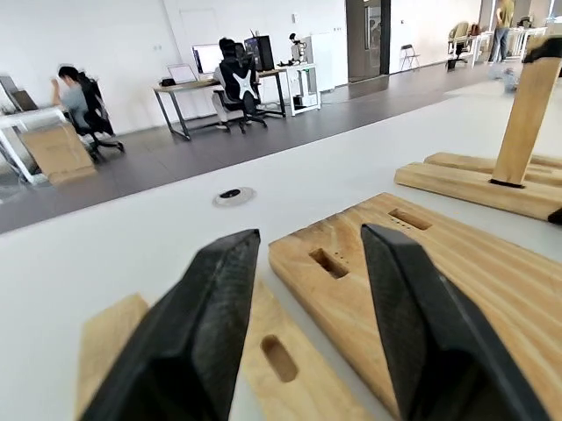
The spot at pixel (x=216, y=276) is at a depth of 6.4cm.
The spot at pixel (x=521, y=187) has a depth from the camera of 27.3cm.
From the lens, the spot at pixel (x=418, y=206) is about 25.9cm away.
